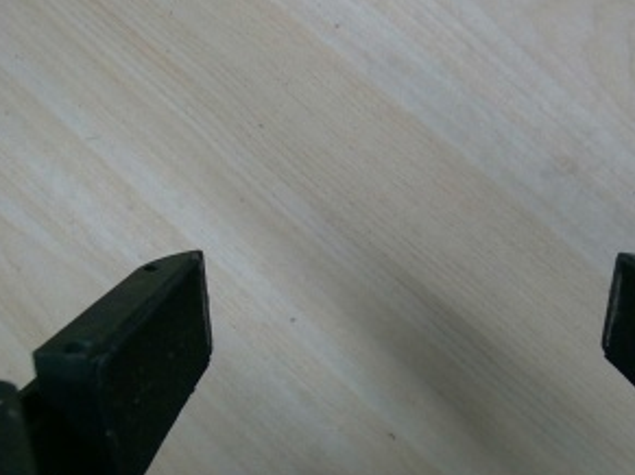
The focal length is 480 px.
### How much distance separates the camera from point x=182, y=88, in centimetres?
Approximately 16.8 cm.

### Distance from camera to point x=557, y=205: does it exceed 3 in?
Yes.

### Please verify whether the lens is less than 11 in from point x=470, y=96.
Yes.

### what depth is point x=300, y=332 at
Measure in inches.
About 6.1 in from the camera.

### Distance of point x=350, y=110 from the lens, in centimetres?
Maybe 15.7 cm.

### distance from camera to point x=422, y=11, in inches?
I'd say 6.1 in.

